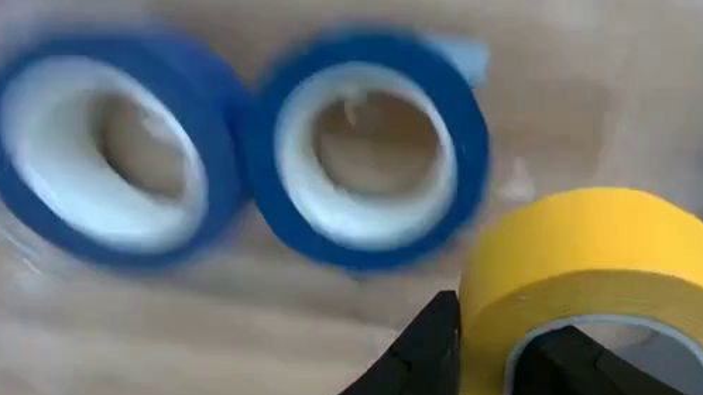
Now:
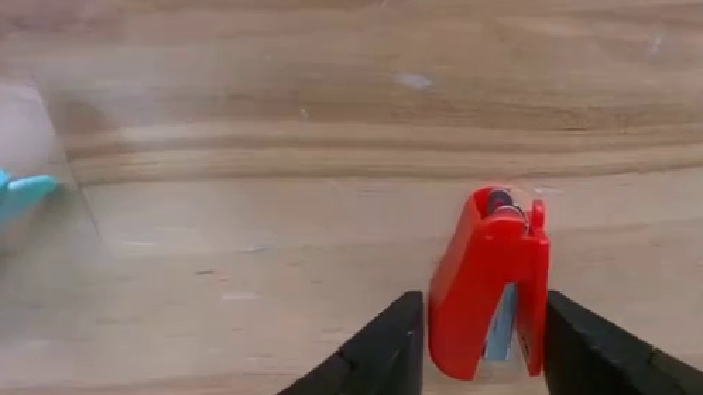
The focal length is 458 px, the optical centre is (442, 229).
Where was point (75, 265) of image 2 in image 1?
out of view
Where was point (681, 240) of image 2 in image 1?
out of view
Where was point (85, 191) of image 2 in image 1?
out of view
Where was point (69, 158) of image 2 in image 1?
out of view
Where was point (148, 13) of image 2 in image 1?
out of view
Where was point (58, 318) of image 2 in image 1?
out of view
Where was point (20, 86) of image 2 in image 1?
out of view
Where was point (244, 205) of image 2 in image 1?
out of view
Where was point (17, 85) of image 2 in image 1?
out of view
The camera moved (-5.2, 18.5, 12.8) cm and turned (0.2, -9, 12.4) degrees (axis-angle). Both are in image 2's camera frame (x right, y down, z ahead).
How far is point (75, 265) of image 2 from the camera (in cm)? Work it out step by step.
In image 1: out of view, so can't triangulate
Depth: about 10.7 cm
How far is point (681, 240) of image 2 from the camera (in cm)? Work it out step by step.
In image 1: out of view, so can't triangulate
Depth: about 10.5 cm
